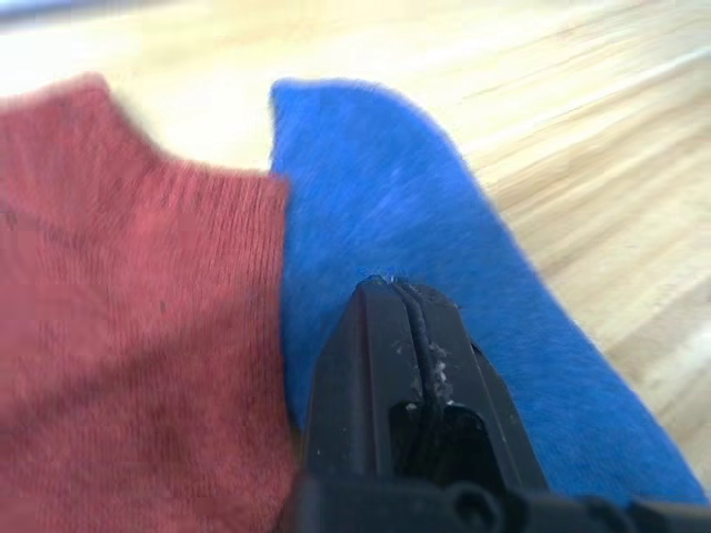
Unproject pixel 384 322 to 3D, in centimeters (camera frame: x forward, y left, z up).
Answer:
(7.3, -0.5, -0.9)

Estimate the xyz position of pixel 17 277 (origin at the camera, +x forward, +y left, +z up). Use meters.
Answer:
(0.097, 0.077, -0.002)

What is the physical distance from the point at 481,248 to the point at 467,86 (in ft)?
0.305

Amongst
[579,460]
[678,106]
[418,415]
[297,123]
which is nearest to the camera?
[418,415]

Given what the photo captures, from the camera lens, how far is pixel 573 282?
0.461 feet

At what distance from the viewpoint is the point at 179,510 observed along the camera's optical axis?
82 mm

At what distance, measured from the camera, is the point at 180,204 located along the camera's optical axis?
11.2 cm

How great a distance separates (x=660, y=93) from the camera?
192mm

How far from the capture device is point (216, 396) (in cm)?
9.1

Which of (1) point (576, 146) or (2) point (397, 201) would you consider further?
(1) point (576, 146)

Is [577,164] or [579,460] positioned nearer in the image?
[579,460]

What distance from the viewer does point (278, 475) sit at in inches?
3.34

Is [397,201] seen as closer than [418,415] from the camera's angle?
No

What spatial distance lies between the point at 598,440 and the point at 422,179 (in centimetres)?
7.9

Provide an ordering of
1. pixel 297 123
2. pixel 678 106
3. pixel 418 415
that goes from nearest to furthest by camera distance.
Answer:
pixel 418 415 → pixel 297 123 → pixel 678 106

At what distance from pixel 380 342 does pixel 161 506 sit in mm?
55

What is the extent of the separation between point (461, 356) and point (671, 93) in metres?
0.196

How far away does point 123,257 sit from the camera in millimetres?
104

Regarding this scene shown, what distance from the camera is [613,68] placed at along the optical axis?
7.75 inches

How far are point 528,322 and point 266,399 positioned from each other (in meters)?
0.067

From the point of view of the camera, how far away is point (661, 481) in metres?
0.092

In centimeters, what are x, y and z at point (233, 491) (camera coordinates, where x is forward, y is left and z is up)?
(8.4, 2.4, -4.3)
